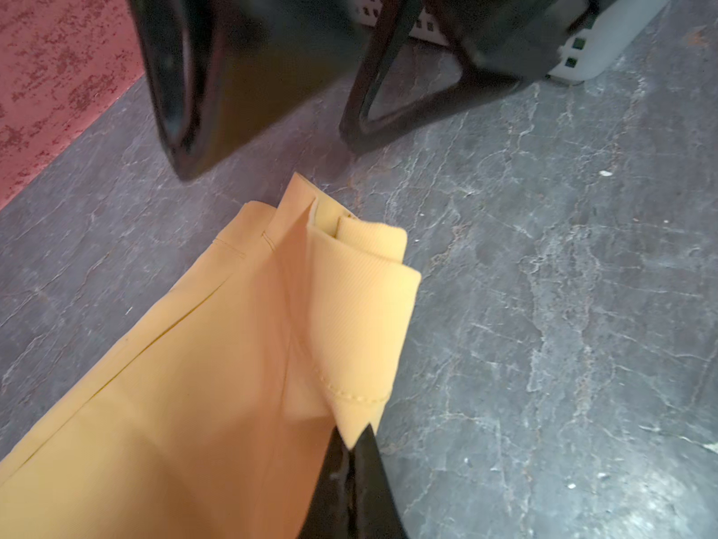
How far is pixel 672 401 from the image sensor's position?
5.70 inches

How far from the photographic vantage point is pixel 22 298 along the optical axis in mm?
239

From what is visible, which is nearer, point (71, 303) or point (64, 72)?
point (71, 303)

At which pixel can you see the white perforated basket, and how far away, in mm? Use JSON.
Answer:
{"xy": [599, 50], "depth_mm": 189}

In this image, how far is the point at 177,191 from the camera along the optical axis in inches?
9.96

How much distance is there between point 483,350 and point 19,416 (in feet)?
1.000

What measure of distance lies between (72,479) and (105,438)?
24 millimetres

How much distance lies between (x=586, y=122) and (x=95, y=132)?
0.439 m

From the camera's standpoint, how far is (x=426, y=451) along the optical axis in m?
0.154

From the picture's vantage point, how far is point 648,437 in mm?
141

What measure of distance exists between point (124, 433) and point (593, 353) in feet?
0.850

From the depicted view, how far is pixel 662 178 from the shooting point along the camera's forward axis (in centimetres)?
18.5

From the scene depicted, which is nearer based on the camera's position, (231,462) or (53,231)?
(231,462)

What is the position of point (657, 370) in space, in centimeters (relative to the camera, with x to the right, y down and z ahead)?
(14.4, 4.5, 15.0)

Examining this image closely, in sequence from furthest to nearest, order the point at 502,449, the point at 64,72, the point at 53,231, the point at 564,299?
the point at 64,72
the point at 53,231
the point at 564,299
the point at 502,449

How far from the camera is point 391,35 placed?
0.125m

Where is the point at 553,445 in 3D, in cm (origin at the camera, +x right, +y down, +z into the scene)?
(9.1, 7.8, 14.6)

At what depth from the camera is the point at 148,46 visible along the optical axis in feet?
0.216
